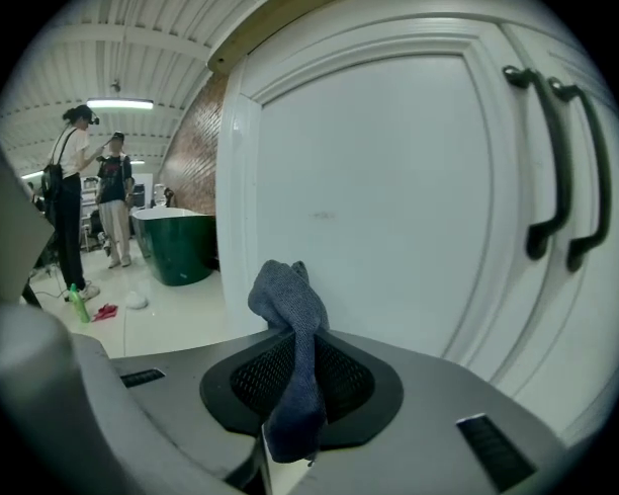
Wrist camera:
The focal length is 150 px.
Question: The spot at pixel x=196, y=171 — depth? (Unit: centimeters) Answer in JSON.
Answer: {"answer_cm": 143.7}

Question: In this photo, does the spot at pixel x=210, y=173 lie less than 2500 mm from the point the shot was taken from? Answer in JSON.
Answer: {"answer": true}

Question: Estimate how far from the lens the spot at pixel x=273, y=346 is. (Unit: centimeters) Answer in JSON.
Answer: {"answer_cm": 7.4}

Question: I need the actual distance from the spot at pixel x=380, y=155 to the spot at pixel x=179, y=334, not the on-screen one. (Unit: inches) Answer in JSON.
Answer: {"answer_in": 35.6}

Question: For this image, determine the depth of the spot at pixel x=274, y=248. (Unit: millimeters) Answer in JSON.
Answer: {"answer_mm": 155}

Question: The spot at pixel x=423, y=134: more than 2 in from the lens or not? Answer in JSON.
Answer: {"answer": true}

